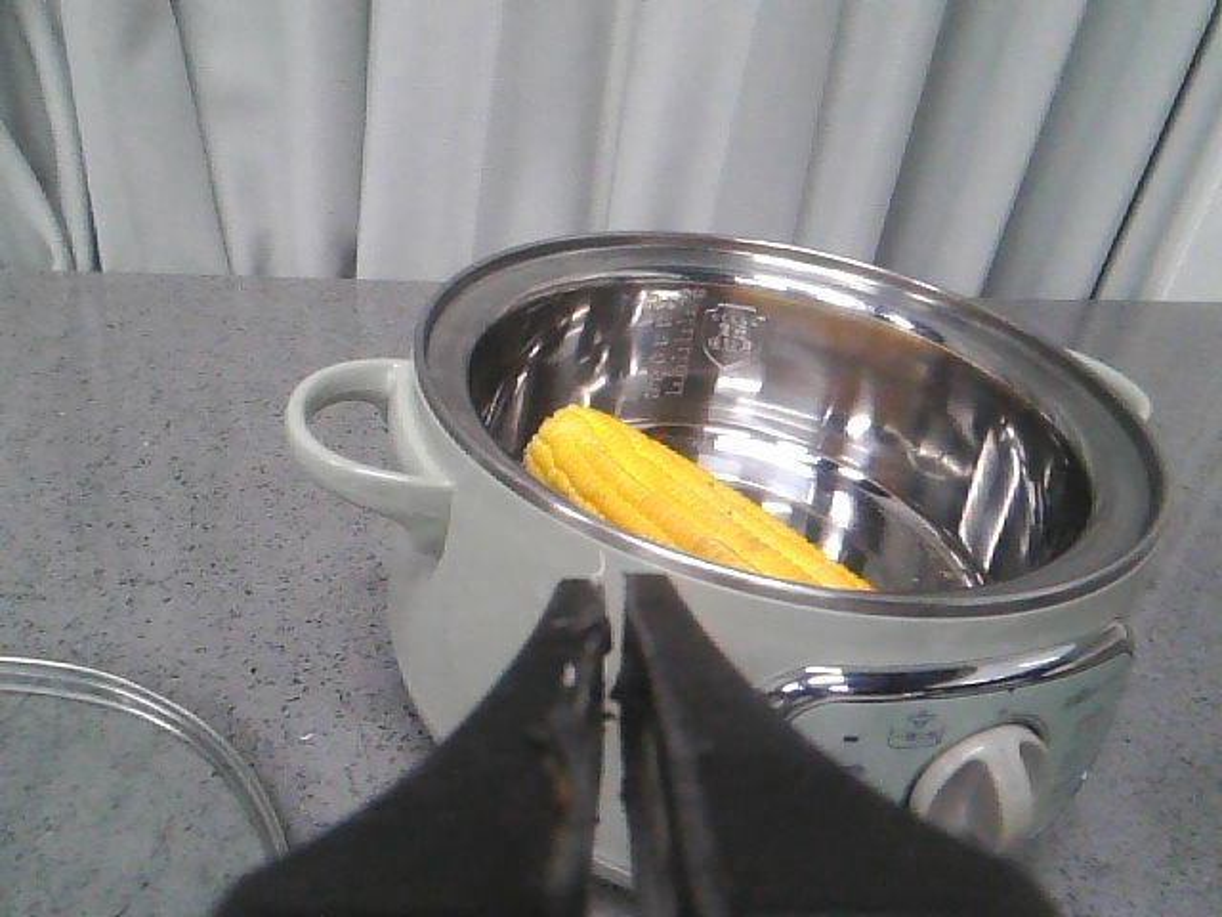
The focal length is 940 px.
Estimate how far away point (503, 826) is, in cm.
6.1
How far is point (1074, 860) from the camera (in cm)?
33.0
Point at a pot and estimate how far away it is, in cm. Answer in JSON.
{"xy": [951, 457], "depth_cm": 37.6}
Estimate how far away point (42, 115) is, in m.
0.566
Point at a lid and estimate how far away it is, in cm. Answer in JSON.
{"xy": [134, 812], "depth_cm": 29.6}
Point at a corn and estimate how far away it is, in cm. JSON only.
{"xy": [596, 459], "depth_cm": 33.8}
